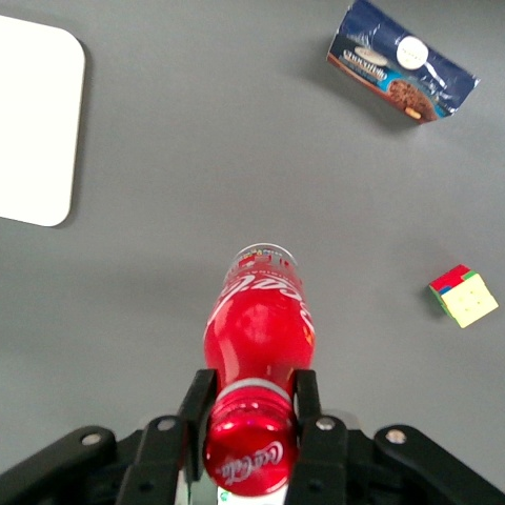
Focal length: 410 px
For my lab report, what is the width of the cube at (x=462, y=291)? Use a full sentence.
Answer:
A grasp on the cube at (x=462, y=291) requires a jaw opening of about 6.0 cm.
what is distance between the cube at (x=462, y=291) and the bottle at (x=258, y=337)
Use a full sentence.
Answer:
The 3D distance between the cube at (x=462, y=291) and the bottle at (x=258, y=337) comes to 45.6 cm.
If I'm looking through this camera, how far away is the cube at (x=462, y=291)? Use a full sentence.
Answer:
The picture puts the cube at (x=462, y=291) at a depth of 54.0 cm.
